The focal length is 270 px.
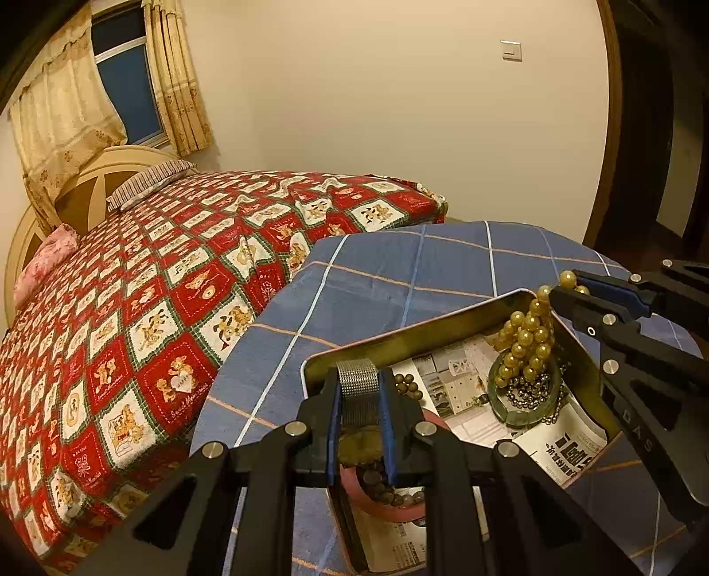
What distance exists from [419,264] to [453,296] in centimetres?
5.8

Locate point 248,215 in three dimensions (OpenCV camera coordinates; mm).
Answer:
(-216, -178, 488)

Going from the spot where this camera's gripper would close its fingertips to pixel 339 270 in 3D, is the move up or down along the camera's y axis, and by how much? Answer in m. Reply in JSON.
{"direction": "up", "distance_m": 0.073}

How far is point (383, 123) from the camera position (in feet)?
4.156

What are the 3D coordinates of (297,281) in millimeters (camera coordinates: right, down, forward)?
(-67, -27, 295)

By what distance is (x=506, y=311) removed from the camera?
22.1 centimetres

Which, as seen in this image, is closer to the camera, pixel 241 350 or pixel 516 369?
pixel 516 369

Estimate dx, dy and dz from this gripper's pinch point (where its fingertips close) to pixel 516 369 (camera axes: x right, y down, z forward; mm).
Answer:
(110, 10, 32)

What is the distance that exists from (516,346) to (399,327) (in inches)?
4.69

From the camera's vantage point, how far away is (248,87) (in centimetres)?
159.0

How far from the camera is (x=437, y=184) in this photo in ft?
4.383

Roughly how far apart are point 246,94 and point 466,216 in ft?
6.697

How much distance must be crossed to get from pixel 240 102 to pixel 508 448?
2.601 meters

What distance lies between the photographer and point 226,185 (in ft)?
2.581

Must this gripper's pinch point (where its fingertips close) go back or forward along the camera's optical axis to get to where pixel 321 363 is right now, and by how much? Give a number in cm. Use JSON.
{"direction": "forward", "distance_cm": 5.8}

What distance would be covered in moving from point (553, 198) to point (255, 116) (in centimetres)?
224.3

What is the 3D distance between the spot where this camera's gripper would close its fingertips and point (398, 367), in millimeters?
96

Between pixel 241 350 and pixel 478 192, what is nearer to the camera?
pixel 241 350

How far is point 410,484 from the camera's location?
62 millimetres

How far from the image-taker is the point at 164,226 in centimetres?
62.9

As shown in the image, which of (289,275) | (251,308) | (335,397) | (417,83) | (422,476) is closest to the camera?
(422,476)

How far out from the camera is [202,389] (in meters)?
0.245

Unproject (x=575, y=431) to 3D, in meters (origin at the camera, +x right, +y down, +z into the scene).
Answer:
(0.169, 0.098, 0.144)

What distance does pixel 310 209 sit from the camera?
1.483 ft

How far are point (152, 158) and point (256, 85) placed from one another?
0.991 metres

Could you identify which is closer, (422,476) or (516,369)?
(422,476)

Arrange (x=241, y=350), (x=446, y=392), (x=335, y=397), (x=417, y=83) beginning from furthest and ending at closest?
(x=417, y=83), (x=241, y=350), (x=446, y=392), (x=335, y=397)
